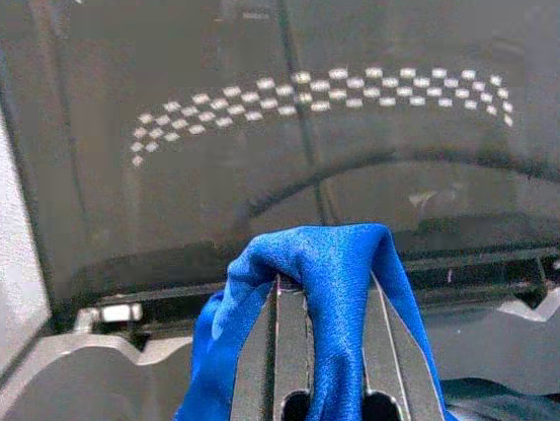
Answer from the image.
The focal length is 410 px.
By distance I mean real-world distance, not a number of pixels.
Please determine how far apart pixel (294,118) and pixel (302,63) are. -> 3.4 cm
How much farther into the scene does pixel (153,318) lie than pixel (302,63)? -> 4.2 cm
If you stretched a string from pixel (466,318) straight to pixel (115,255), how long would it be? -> 25.4 cm
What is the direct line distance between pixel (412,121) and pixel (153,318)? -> 22.8 cm
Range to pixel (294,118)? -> 27.0 cm
